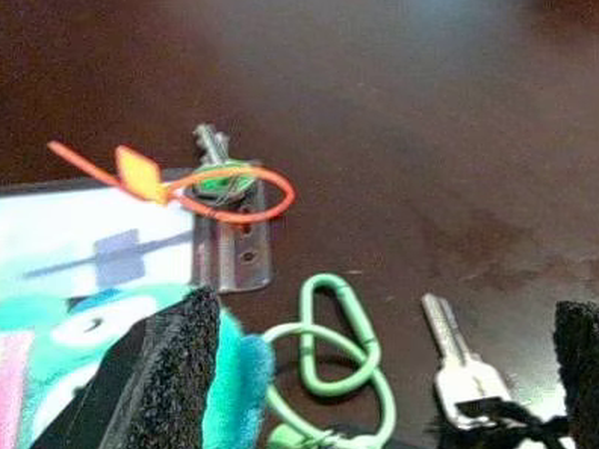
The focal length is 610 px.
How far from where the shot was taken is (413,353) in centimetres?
18.8

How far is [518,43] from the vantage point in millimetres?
317

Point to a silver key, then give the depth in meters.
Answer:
(459, 360), 0.184 meters

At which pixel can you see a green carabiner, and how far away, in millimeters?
[338,333], 196 millimeters

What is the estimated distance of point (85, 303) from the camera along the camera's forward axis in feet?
0.447

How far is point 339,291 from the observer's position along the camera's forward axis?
204 mm

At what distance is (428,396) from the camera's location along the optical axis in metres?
0.177

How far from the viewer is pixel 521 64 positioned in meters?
0.303

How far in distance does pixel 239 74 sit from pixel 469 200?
5.24 inches

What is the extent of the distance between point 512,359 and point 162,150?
0.162 meters

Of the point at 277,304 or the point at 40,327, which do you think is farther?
the point at 277,304

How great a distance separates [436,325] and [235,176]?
9.6cm

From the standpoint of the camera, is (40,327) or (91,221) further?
(91,221)

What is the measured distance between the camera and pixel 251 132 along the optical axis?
270mm

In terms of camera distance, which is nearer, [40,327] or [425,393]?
[40,327]

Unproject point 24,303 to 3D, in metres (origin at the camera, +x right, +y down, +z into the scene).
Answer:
(-0.063, 0.018, 0.144)

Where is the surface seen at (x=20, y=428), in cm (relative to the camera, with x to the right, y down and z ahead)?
(-4.6, 3.4, 10.3)

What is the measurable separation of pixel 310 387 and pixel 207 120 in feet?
0.467

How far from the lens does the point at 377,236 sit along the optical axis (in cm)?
22.3
